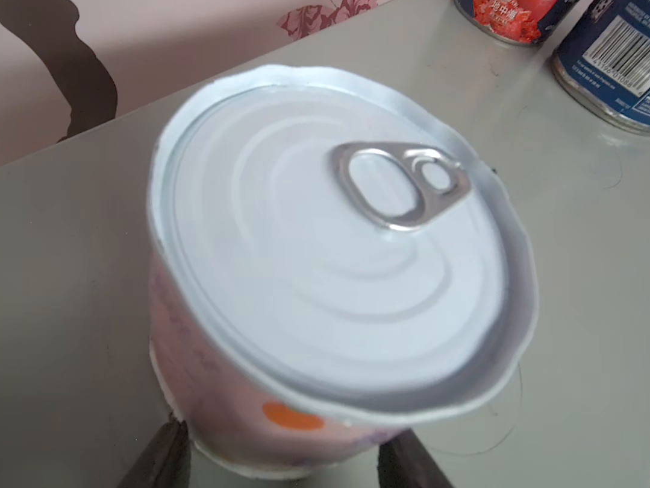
From the lens, the pink can near (x=340, y=272) is about 7.9 cm away.
The vector from the pink can near (x=340, y=272) to the spot at pixel (x=592, y=340) has a length of 13.2 cm.
The direct distance between the spot at pixel (x=235, y=99) and the spot at pixel (x=473, y=448) works out to 11.4 cm.
The spot at pixel (x=473, y=448) is at a depth of 12.9 cm.
The distance between the lens and the spot at pixel (x=480, y=107) is 23.0 cm.
